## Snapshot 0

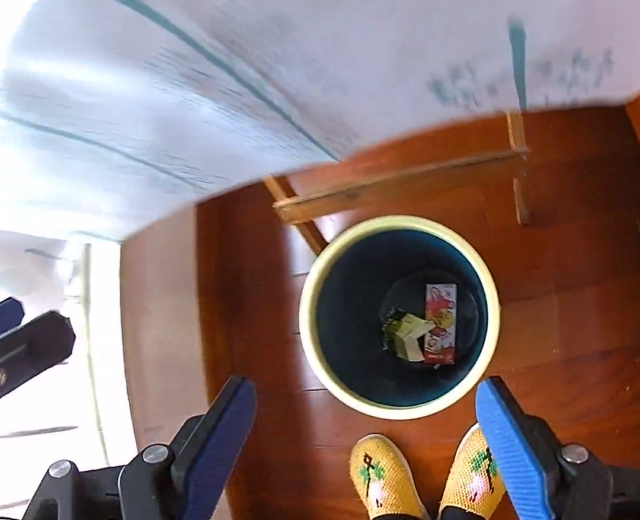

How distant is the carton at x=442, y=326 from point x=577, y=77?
About 0.477 m
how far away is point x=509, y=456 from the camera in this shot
About 0.072 m
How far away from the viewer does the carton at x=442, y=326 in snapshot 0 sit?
About 0.532 m
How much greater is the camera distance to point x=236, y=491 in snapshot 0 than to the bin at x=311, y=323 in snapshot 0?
About 0.273 m
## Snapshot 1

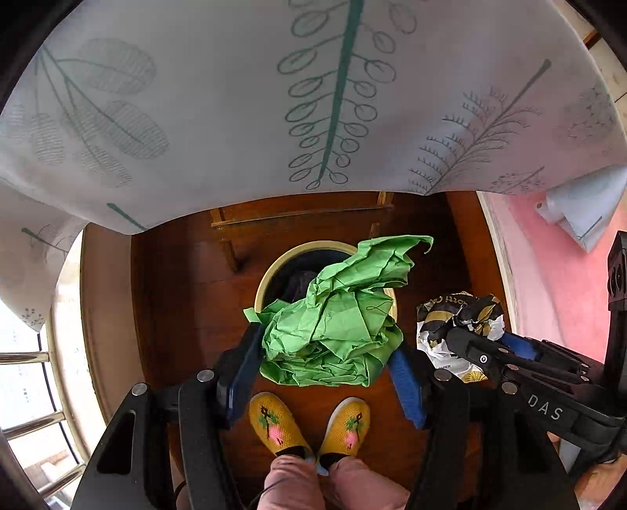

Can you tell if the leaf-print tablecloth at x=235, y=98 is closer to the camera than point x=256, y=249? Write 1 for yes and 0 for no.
1
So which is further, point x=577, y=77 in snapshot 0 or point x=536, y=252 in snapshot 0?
Point x=536, y=252 in snapshot 0
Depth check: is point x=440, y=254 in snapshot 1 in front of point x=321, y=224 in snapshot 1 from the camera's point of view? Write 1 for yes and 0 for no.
0
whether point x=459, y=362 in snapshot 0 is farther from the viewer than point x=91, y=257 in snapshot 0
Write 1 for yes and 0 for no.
0
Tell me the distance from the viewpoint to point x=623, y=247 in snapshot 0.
About 0.466 m
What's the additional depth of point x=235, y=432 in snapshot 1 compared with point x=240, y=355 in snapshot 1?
About 0.435 m
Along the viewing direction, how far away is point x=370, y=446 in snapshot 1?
About 0.562 m
